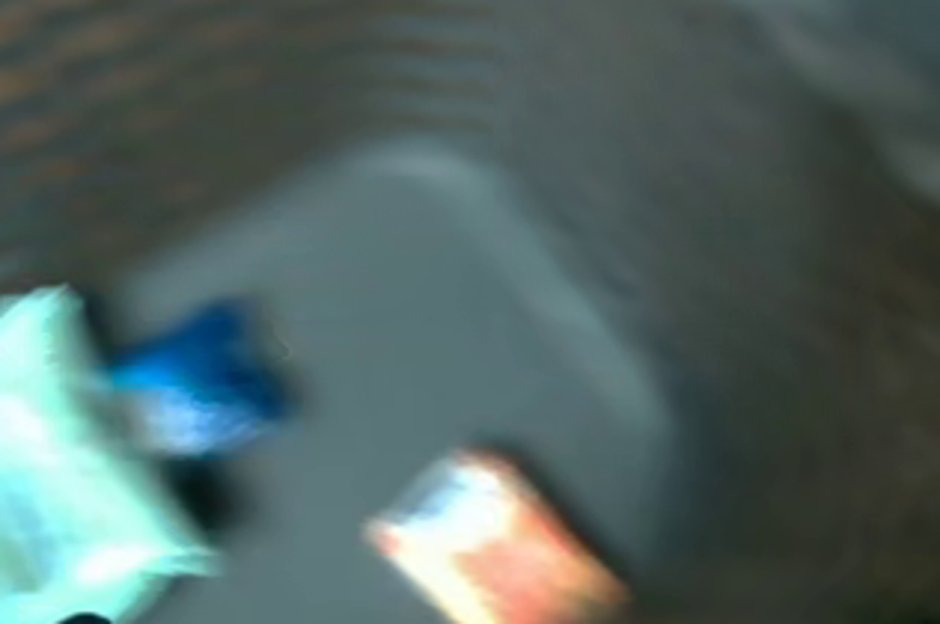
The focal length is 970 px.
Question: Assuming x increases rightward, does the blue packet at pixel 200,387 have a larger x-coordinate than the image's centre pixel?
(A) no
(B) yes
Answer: A

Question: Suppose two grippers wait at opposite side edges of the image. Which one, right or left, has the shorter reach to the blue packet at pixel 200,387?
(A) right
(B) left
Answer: B

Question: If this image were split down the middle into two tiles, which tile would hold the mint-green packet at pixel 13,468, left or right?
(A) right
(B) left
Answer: B

